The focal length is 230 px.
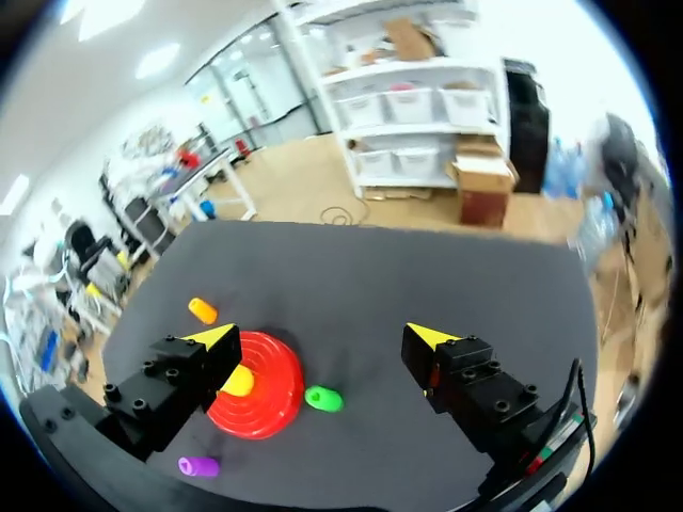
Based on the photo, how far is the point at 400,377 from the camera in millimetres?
240

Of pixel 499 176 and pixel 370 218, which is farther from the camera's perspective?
pixel 370 218

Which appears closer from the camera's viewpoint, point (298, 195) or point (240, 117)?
point (298, 195)

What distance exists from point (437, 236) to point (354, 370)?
0.866ft

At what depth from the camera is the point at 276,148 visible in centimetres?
354.0

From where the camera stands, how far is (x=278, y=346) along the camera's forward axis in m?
0.301

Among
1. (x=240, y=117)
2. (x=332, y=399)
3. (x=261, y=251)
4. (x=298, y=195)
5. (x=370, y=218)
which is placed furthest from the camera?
(x=240, y=117)

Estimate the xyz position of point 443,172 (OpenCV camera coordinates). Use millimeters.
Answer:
(875, -593, 1503)

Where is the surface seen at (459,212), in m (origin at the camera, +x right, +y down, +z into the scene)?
(0.873, -0.246, 1.322)

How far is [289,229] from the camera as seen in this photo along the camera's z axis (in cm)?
51.9

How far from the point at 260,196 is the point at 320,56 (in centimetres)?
162.1

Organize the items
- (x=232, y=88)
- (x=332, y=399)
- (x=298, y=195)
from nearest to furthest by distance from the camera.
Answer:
1. (x=332, y=399)
2. (x=298, y=195)
3. (x=232, y=88)

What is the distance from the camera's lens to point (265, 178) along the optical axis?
273.9 cm

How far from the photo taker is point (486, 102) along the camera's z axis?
90.7 cm

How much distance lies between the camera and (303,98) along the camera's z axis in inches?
131.17

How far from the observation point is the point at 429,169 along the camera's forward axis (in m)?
1.494

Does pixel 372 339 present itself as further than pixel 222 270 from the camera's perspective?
No

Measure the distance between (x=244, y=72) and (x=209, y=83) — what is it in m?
0.884

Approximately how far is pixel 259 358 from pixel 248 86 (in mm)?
4570

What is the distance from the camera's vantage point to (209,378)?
7.8 cm

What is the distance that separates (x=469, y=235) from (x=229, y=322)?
462 millimetres

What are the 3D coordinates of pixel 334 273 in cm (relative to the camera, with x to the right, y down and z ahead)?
(0.9, 4.2, 39.0)

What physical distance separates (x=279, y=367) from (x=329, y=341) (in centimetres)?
8.1
